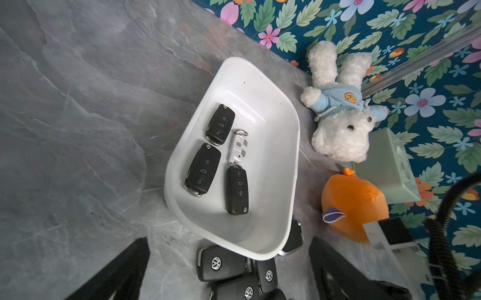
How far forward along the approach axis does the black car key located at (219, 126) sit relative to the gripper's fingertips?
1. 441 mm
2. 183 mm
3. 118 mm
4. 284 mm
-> 2
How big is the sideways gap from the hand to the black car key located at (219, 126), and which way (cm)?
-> 2.0 cm to the left.
